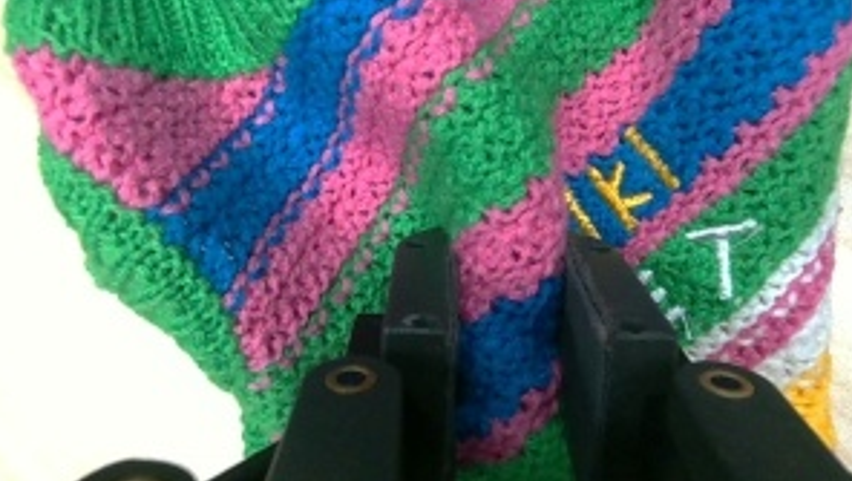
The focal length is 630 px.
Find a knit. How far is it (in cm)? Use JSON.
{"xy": [335, 67], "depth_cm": 9.8}
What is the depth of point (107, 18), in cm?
9.7
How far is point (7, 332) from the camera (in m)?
0.13
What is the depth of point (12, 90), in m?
0.14
